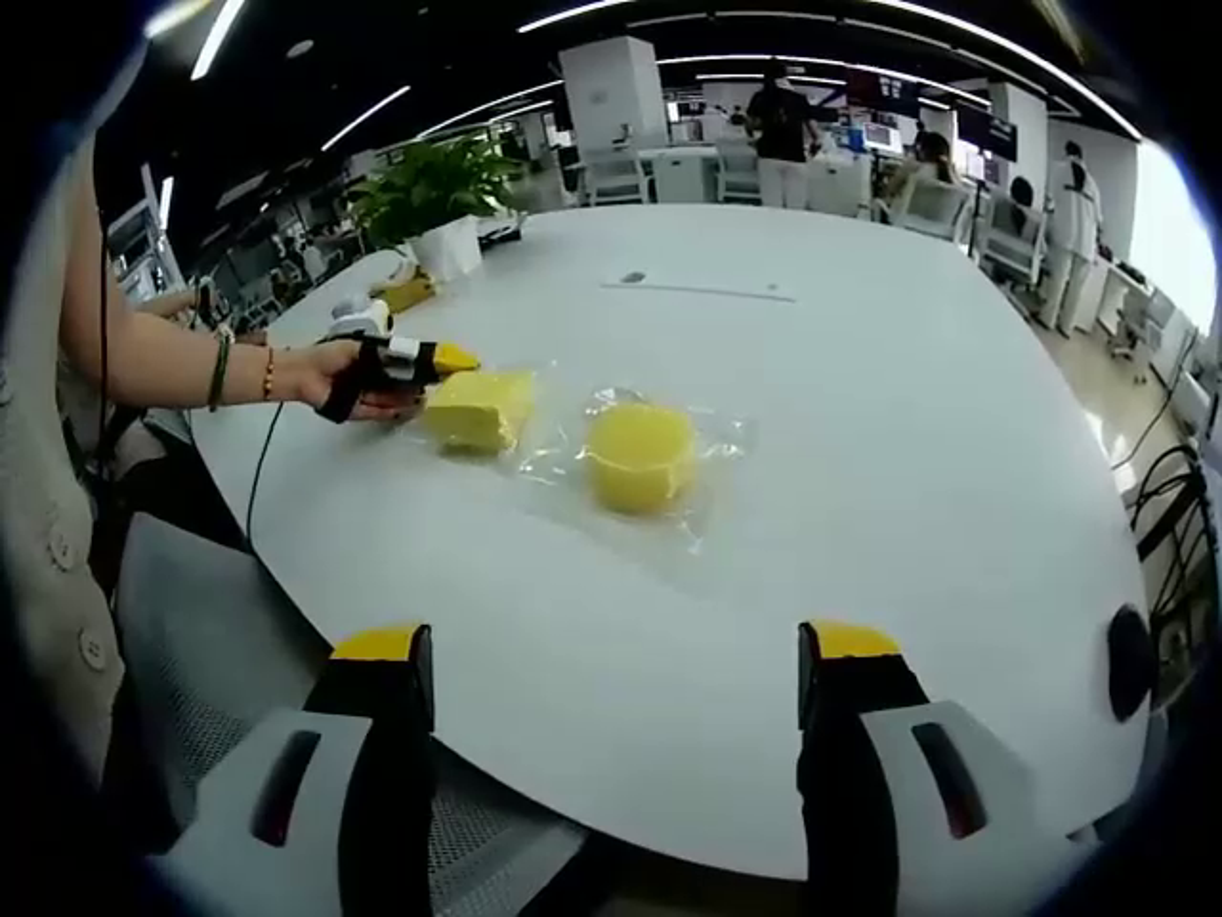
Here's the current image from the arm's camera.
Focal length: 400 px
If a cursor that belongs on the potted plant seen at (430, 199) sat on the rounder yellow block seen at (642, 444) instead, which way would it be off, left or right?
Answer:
right
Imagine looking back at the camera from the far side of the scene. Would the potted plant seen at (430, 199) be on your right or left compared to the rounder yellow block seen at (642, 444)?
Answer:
right
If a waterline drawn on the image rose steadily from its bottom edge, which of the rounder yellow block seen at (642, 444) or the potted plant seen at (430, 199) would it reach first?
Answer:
the rounder yellow block
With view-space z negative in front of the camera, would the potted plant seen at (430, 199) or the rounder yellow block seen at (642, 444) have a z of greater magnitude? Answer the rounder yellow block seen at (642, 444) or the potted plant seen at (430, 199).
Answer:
the potted plant
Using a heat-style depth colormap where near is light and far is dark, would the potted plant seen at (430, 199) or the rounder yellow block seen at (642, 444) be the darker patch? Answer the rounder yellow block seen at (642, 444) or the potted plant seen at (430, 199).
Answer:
the potted plant
